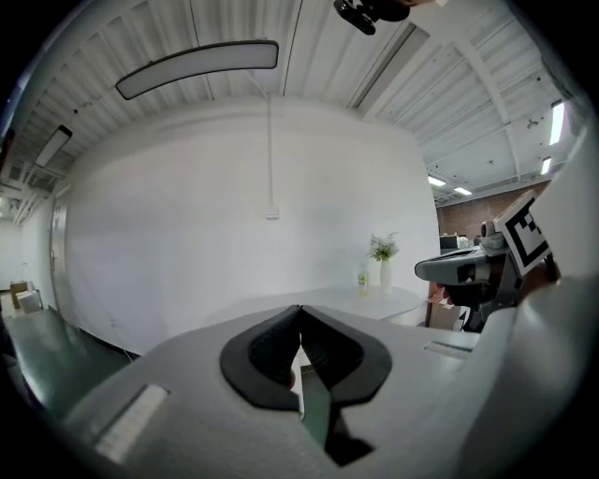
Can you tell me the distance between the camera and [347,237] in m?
1.079

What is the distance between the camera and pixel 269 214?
3.184 ft

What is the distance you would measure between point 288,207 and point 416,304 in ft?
3.229

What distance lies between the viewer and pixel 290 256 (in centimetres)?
99.0

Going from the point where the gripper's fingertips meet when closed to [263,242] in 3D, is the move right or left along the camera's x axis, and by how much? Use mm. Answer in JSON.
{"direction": "left", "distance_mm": 254}

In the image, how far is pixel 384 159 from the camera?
4.008 feet

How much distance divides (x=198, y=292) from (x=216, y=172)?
0.893 metres

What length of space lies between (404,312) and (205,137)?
180.4cm

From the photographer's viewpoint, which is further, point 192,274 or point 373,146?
point 373,146

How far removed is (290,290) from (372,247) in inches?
24.45

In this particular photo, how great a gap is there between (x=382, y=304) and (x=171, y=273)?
4.586 ft

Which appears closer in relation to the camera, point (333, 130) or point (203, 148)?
point (203, 148)

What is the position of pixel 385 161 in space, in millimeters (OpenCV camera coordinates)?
(890, -805, 1222)

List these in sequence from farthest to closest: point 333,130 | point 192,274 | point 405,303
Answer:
1. point 333,130
2. point 192,274
3. point 405,303

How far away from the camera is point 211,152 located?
92.0 cm

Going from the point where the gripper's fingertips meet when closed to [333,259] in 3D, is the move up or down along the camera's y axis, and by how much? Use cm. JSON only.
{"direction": "down", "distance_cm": 10.3}

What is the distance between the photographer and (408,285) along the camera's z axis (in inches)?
46.65

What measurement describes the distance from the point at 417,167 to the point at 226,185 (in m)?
2.102

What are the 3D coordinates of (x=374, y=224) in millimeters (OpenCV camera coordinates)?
(656, -122, 1135)

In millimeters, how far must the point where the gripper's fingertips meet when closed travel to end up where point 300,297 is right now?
894

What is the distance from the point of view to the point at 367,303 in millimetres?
703

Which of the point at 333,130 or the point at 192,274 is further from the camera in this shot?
the point at 333,130

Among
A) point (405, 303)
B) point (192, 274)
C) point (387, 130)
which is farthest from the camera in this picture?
point (387, 130)

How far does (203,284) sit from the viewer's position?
86.5cm

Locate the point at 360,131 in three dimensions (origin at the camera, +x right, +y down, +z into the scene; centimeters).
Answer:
(64.7, -112.9, 120.1)

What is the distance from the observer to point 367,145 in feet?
3.920

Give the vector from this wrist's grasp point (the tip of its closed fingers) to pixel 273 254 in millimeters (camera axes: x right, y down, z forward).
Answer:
(-184, 51, 861)
